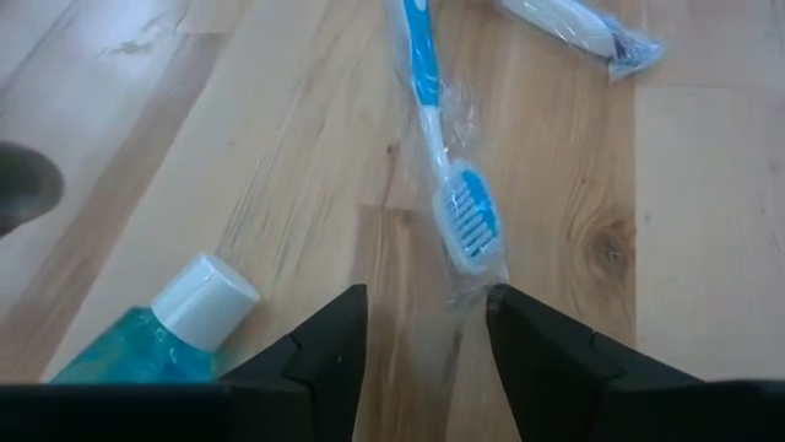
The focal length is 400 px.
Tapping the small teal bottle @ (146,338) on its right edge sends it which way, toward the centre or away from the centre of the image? Away from the centre
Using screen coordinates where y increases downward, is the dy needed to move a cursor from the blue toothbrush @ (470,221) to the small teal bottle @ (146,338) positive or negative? Positive
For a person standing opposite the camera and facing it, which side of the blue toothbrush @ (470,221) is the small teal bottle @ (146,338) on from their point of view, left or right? Right
